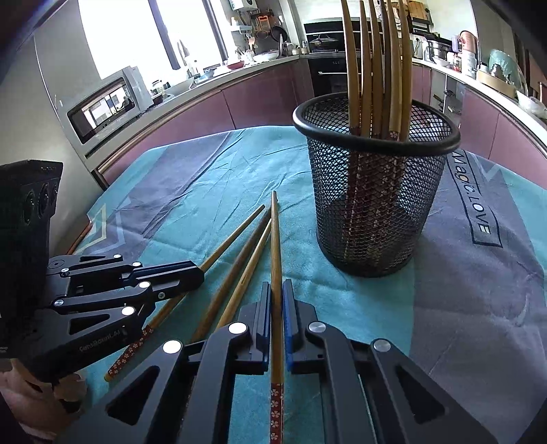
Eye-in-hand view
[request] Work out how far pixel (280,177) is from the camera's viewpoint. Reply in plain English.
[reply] It's roughly 22.1 centimeters from the lens.
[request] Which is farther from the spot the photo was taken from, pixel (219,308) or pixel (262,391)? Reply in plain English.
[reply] It's pixel (219,308).
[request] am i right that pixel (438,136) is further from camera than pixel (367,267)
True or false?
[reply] false
